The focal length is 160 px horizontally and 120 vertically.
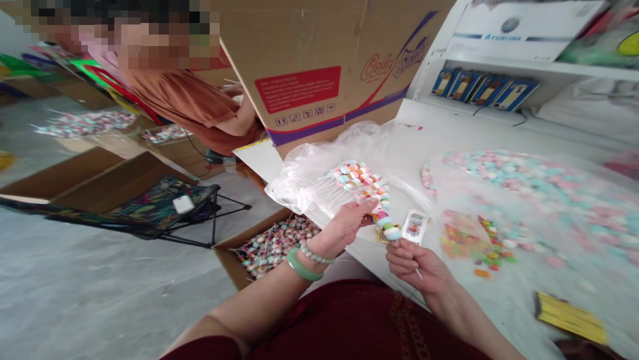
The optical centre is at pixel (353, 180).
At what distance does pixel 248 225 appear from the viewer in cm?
110.2

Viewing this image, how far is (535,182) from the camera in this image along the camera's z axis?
0.43 meters

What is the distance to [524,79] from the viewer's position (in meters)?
0.84

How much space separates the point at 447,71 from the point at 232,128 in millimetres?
1337

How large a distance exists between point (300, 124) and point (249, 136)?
51.7 centimetres

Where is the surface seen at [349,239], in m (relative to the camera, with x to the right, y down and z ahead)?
(-0.007, 0.132, 0.271)

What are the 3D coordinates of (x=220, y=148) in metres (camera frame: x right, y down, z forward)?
(-0.690, -0.220, 0.834)

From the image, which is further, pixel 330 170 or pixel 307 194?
pixel 330 170

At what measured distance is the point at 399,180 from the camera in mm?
497

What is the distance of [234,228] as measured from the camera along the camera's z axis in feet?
3.55

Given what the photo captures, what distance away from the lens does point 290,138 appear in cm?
49.6

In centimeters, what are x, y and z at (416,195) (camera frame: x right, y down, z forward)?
(18.3, 5.8, 46.1)

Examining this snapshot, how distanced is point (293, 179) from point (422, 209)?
0.39 metres

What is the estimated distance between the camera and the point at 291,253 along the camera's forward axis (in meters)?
0.26

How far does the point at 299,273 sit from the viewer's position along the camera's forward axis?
0.23 meters

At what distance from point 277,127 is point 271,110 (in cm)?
6.3

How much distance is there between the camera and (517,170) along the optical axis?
46.6 centimetres

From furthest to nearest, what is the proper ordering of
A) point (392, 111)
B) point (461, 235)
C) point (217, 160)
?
point (217, 160), point (392, 111), point (461, 235)

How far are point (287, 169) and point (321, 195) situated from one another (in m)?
0.14

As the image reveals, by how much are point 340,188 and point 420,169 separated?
0.32 m

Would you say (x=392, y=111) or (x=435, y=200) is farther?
(x=392, y=111)

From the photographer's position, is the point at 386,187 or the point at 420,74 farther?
the point at 420,74

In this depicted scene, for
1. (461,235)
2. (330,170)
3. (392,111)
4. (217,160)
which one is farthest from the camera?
(217,160)
